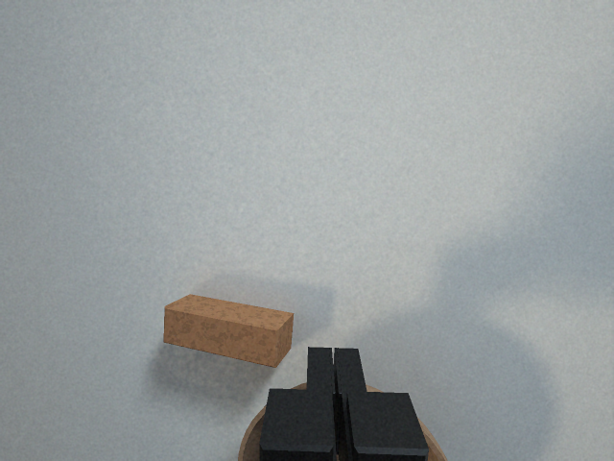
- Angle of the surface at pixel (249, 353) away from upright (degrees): 90°
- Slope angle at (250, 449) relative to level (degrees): 77°
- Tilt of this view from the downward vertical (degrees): 17°
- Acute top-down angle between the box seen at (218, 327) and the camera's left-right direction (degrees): 5°
